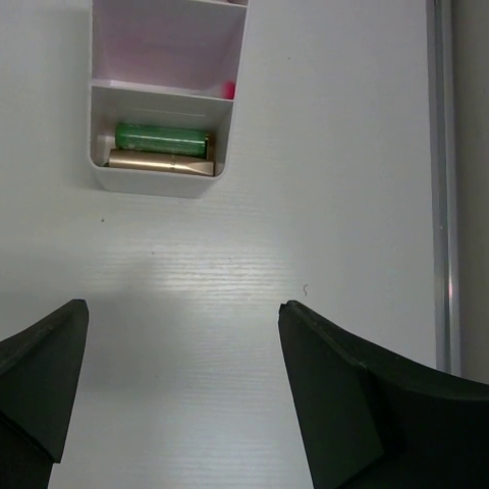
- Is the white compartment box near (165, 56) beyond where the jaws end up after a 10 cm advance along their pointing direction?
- yes
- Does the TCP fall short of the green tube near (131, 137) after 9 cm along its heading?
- yes
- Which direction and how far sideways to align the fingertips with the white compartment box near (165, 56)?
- 1.3 cm left
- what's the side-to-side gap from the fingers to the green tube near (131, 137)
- 3.9 cm left
